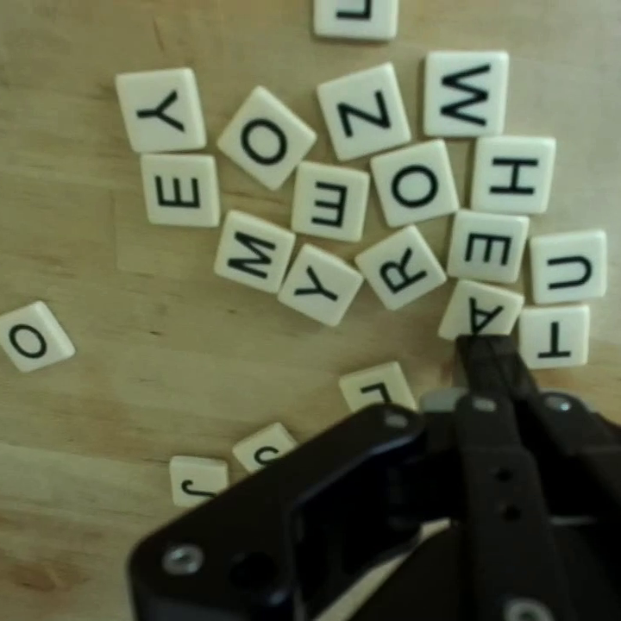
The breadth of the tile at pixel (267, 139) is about 0.02 m.
